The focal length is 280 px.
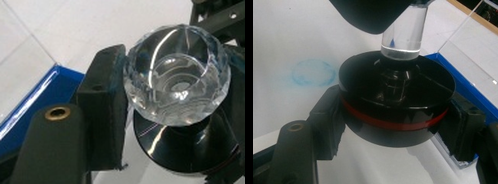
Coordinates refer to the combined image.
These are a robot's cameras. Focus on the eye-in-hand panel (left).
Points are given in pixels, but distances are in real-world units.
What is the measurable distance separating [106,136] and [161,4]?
0.292m

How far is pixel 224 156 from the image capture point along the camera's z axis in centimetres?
12.2

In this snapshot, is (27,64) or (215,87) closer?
(215,87)

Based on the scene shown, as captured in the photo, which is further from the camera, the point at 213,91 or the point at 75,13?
the point at 75,13

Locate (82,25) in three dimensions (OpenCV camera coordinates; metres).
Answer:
(-0.046, -0.079, 0.341)

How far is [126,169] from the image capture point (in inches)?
8.68

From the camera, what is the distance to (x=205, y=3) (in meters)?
0.149

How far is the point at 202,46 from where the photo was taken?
0.090 m

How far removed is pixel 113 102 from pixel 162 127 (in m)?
0.055

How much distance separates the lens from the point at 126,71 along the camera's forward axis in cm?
9.6

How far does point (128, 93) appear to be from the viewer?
97mm

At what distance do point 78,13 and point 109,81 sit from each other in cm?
29.1

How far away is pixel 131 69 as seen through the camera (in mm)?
95

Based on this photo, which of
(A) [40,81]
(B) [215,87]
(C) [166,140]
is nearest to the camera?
(B) [215,87]

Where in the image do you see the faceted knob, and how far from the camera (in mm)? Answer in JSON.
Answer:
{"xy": [178, 83], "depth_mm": 92}

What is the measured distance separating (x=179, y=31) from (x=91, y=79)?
0.109 feet

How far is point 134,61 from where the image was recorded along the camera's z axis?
0.095m

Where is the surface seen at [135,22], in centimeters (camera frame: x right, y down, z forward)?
(1.6, -8.1, 33.0)
